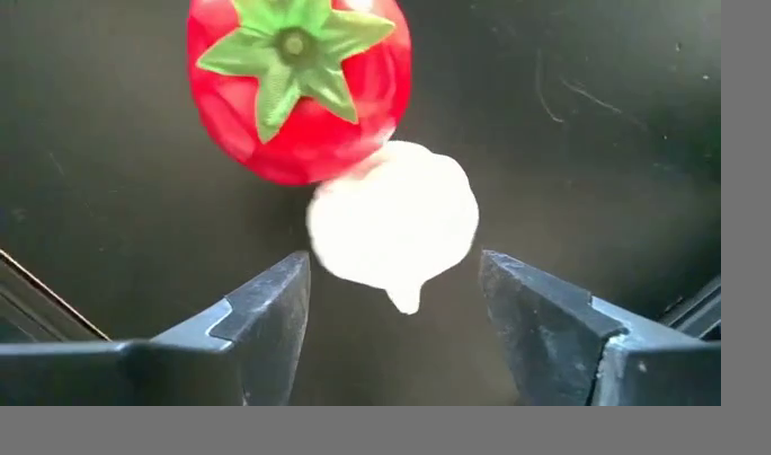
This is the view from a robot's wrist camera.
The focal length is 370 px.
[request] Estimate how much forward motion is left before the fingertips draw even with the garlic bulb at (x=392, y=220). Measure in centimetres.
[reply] about 1.0 cm
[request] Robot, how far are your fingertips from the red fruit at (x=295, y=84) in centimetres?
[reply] about 5.9 cm
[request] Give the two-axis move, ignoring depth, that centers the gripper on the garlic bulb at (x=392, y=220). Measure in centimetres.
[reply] 0.2 cm left and 1.0 cm up
